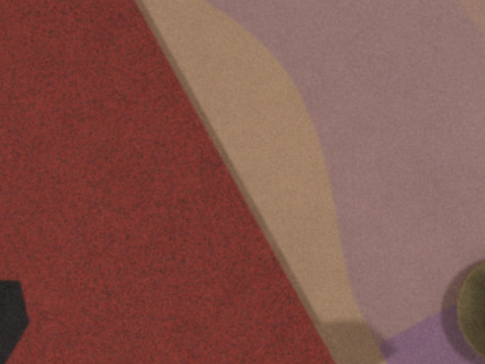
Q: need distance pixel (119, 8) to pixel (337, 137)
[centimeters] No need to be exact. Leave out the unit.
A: 74
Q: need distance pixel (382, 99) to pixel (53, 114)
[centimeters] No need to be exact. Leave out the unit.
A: 76
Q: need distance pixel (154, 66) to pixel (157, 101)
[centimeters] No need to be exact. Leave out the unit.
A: 4
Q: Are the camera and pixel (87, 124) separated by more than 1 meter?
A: No
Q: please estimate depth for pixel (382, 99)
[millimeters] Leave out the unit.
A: 152
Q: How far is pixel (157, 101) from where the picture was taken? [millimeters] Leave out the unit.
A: 835
